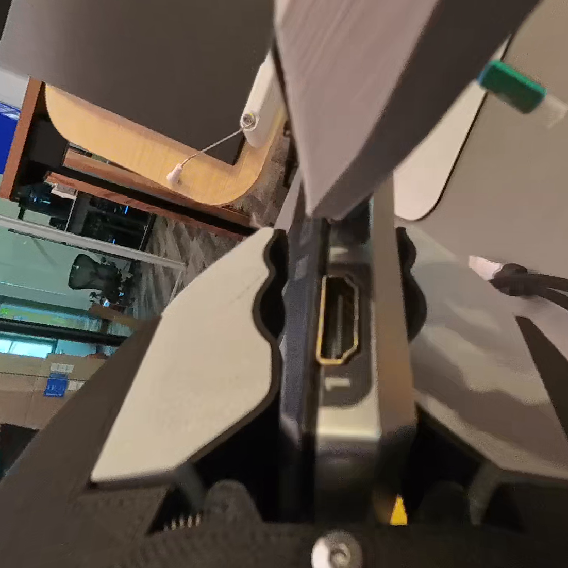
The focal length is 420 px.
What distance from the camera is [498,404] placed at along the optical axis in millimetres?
68

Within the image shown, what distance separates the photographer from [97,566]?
5.7 cm

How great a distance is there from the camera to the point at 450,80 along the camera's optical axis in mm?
37

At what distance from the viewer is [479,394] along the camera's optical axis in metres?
0.070

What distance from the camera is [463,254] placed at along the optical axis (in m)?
0.326

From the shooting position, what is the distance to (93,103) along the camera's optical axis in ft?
1.292

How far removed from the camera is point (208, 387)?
3.09 inches

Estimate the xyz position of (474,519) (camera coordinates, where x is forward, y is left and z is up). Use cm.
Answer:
(6.2, -3.0, -3.7)

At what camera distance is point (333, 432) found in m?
0.057

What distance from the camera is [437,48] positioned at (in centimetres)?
3.4
